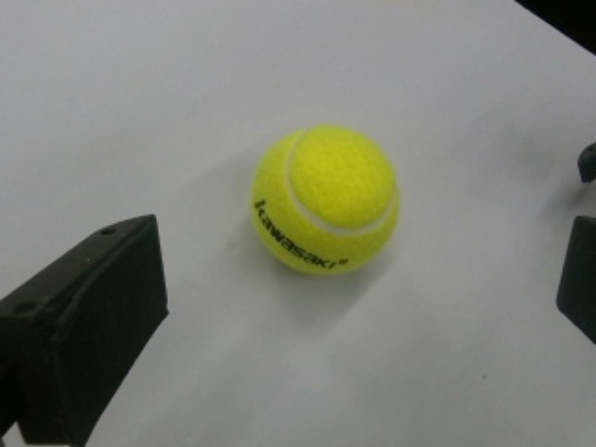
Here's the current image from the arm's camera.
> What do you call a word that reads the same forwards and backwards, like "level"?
It is called a palindrome.
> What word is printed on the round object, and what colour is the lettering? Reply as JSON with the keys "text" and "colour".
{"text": "kawasaki", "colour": "black"}
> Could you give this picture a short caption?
Ball between dark gripper jaws
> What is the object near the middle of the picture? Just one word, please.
Ball
> How far from the camera would you say the spot at x=235, y=254 is (centimetres)?
19.8 cm.
> What depth does the camera see the yellow tennis ball at pixel x=326, y=198 at (centimetres)?
15.1 cm.
> Find the depth of the spot at x=151, y=196. I need it in centimetres.
20.4 cm.
